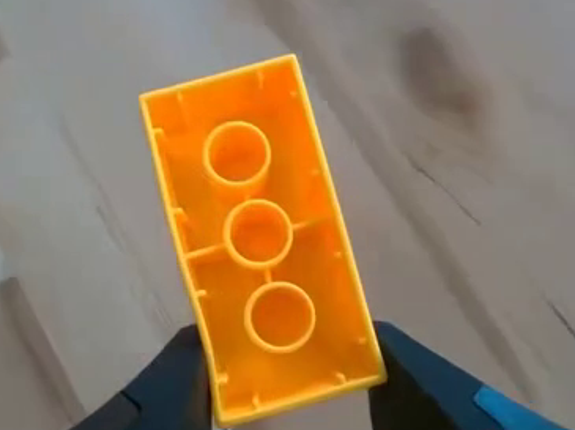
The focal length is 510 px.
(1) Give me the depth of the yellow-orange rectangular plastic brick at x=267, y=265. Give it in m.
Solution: 0.09 meters
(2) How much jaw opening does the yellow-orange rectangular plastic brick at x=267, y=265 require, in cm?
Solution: 3 centimeters
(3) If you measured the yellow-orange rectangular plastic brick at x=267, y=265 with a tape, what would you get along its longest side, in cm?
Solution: 6 centimeters
